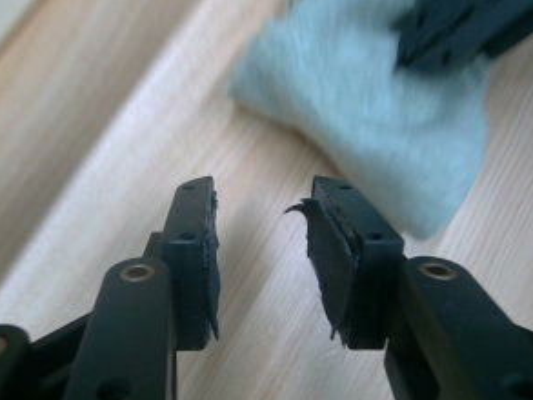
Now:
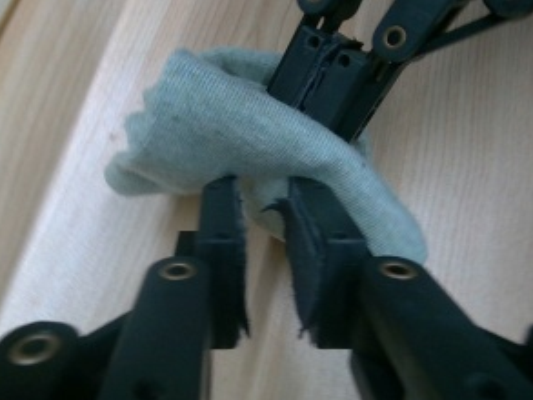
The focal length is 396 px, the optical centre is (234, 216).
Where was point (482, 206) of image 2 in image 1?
out of view
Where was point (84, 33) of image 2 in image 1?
out of view
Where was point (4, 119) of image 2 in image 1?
out of view
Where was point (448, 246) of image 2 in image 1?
[510, 214]
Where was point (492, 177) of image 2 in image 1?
out of view
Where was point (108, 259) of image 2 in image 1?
[210, 122]
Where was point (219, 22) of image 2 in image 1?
out of view
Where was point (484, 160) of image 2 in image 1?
out of view
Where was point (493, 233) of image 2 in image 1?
out of view
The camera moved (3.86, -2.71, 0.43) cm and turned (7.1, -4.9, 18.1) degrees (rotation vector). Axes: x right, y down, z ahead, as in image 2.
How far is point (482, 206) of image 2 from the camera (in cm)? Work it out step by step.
In image 1: out of view, so can't triangulate
Estimated depth ≈ 13.5 cm
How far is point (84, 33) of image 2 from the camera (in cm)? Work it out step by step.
In image 1: out of view, so can't triangulate
Estimated depth ≈ 15.9 cm
